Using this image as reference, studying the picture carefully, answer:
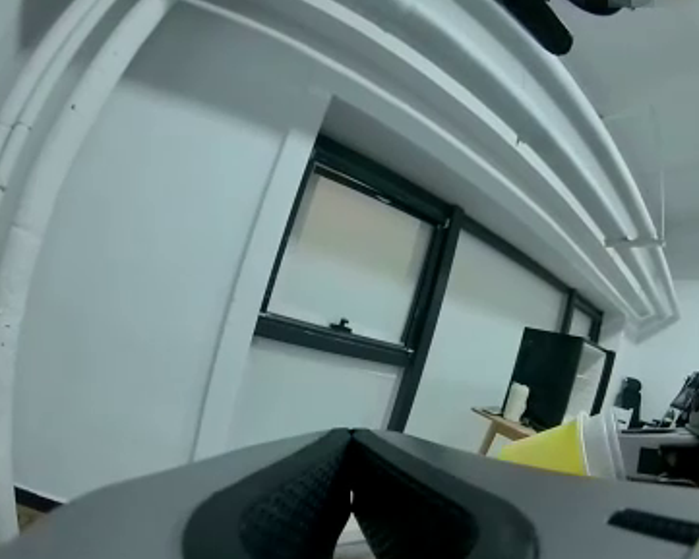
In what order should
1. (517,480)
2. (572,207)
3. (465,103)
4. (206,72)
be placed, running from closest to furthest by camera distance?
(517,480) < (206,72) < (465,103) < (572,207)

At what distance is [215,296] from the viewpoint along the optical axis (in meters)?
0.854

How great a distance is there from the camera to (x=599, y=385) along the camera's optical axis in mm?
1296

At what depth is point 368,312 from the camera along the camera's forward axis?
1465mm

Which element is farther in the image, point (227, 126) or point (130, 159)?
point (227, 126)

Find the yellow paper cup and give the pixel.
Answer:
(572,449)

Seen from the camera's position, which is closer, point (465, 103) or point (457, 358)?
point (465, 103)

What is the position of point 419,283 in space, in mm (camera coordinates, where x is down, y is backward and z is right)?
(20, -1595, 386)

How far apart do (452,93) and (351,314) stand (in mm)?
1101

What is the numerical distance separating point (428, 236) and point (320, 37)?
111.8 centimetres

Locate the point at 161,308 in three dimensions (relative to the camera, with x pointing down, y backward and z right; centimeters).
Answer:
(8.5, -78.2, -56.0)

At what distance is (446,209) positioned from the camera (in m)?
1.593

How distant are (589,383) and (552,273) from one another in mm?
1107

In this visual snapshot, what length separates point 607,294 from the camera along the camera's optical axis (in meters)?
2.222

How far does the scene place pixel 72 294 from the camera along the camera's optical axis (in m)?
0.659

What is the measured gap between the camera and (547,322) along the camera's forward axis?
222.3cm

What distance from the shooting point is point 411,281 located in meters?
1.578

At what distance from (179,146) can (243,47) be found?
0.434 m
